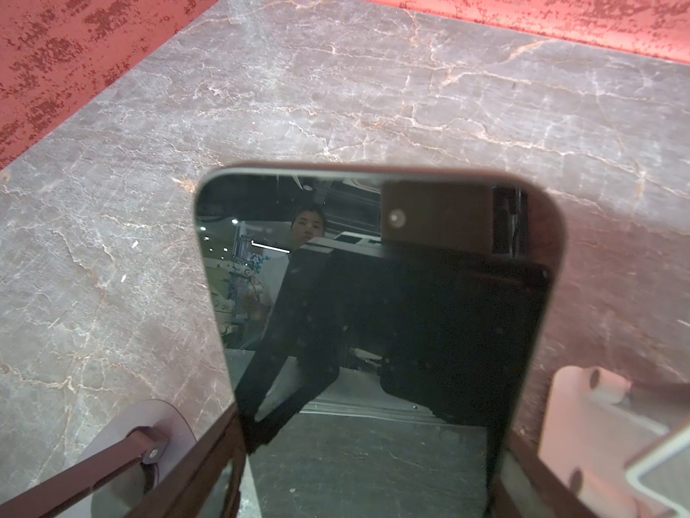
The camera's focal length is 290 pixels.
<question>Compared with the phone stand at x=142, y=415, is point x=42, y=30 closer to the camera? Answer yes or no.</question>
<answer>No</answer>
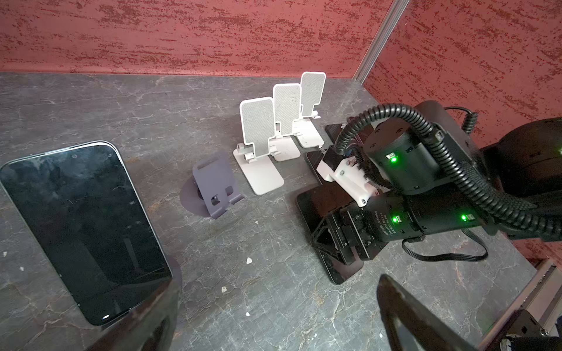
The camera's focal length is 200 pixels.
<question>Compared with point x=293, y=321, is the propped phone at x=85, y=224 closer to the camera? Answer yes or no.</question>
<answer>Yes</answer>
